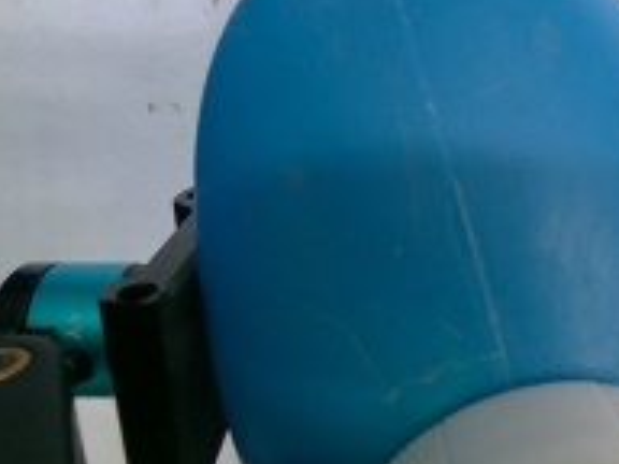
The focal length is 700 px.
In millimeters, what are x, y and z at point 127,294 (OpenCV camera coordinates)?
(-20, 7, 84)

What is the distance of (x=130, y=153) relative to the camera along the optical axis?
22.6cm

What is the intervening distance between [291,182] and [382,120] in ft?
0.040

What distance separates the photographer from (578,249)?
70 mm

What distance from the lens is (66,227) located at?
0.775ft

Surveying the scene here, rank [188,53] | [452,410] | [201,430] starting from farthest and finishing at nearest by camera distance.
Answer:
1. [188,53]
2. [201,430]
3. [452,410]

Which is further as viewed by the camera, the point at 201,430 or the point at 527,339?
the point at 201,430

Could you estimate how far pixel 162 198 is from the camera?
0.231m

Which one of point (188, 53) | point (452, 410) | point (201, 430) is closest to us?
point (452, 410)

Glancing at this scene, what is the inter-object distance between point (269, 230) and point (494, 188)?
2.5 centimetres

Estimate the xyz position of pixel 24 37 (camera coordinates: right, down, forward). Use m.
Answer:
(-0.082, -0.057, 0.216)

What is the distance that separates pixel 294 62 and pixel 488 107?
0.077 ft

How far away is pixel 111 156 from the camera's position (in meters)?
0.227

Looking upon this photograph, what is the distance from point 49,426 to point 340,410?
1.04 inches

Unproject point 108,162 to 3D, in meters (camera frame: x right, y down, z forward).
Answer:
(-0.061, -0.022, 0.228)

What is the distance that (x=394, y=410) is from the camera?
0.069 meters

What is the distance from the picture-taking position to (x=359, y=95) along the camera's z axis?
0.259 ft

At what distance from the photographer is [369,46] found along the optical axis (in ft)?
0.266

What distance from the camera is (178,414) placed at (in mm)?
84

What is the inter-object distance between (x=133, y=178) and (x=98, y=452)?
103mm

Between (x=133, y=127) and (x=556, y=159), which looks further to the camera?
(x=133, y=127)

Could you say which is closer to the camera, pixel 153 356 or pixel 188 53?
pixel 153 356

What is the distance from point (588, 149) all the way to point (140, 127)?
6.76 inches
